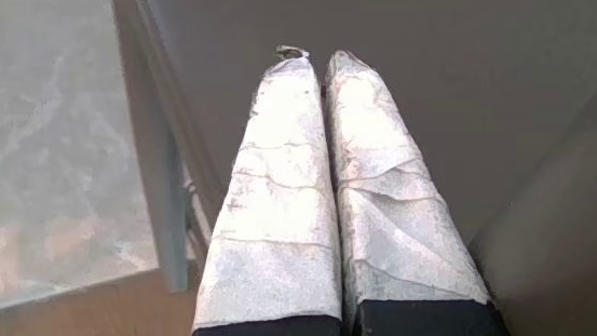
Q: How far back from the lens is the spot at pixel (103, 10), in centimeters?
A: 114.1 centimeters.
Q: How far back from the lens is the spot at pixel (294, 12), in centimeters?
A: 32.4 centimeters.
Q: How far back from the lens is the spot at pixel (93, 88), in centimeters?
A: 104.5 centimeters.
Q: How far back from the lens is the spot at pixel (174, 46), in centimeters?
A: 30.8 centimeters.
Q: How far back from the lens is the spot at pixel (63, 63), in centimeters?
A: 107.0 centimeters.
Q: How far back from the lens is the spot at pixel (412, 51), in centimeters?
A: 32.2 centimeters.
